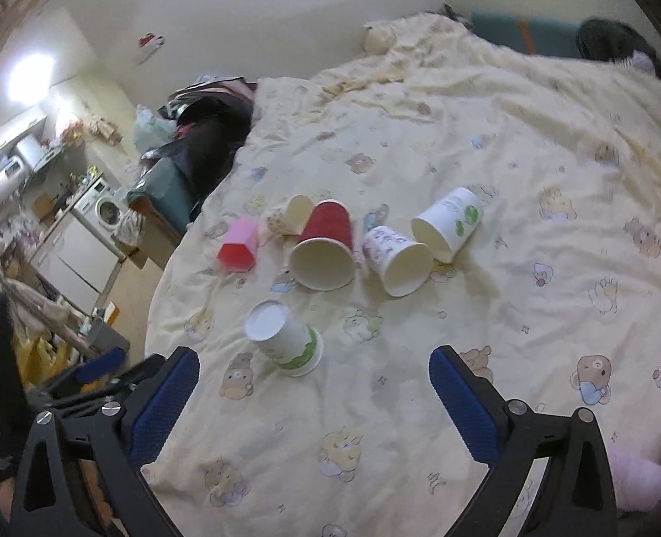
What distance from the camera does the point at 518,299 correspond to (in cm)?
25.4

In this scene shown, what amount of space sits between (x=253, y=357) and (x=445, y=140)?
1.607 ft

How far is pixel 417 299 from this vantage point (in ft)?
1.05

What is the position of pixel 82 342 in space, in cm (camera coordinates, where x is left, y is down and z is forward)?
(137.3, 42.1, 107.5)

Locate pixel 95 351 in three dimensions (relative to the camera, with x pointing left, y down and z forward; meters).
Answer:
(1.315, 0.474, 1.121)

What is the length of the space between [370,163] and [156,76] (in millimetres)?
1650

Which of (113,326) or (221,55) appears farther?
(113,326)

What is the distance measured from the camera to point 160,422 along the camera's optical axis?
6.8 centimetres

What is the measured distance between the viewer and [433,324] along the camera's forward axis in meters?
0.29

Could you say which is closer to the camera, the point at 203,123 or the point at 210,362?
the point at 210,362

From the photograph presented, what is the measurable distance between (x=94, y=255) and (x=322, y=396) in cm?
278.9

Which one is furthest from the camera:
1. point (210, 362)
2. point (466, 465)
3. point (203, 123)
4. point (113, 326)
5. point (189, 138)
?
point (113, 326)

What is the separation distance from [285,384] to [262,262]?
22.9cm

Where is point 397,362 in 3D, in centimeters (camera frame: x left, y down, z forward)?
(-7.1, 9.8, 27.7)

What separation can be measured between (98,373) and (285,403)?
20.5 cm

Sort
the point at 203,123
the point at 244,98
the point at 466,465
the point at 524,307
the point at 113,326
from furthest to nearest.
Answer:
1. the point at 113,326
2. the point at 244,98
3. the point at 203,123
4. the point at 524,307
5. the point at 466,465

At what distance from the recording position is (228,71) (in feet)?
4.20

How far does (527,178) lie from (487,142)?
0.13m

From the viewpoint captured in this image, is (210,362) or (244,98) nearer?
(210,362)

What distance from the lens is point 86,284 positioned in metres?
1.81

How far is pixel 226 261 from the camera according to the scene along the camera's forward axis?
46.4cm

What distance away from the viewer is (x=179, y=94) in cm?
110.4

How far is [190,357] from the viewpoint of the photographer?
9.7 cm
